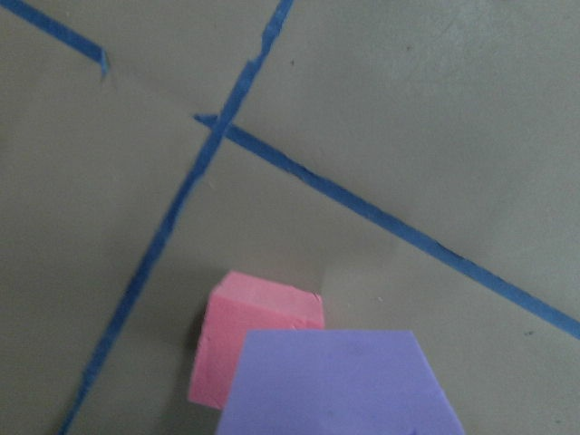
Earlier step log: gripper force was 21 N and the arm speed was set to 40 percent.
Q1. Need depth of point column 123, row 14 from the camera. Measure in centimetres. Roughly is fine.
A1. About 27 cm

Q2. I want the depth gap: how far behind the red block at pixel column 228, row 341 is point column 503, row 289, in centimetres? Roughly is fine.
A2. About 5 cm

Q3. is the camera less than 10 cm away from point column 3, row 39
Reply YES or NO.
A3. NO

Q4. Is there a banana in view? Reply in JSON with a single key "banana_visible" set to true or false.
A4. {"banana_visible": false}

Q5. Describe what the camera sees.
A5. The camera looks down at a plain grey surface marked with strips of blue tape. A pink block sits near the bottom, partly hidden by a purple block-like object in front of it.

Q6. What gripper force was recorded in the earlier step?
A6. The recorded gripper force was 21 N.

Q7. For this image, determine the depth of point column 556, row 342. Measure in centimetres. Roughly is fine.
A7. About 27 cm

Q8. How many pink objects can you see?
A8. There is one pink object.

